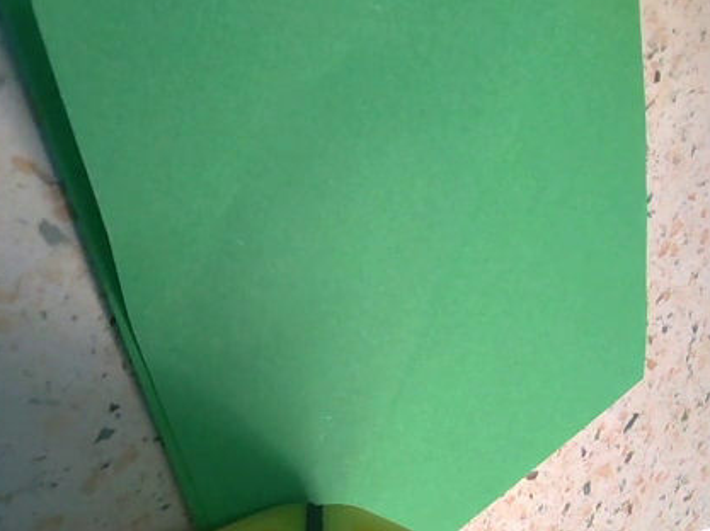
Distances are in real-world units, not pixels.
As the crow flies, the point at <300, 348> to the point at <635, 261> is 7.7 centimetres.
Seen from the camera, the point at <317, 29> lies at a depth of 7.6 centimetres.
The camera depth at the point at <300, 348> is 8.4 centimetres.
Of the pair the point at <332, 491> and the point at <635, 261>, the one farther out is the point at <635, 261>.
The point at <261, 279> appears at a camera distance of 7.8 centimetres.
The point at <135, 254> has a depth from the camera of 6.7 centimetres.
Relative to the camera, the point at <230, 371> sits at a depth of 7.8 centimetres.
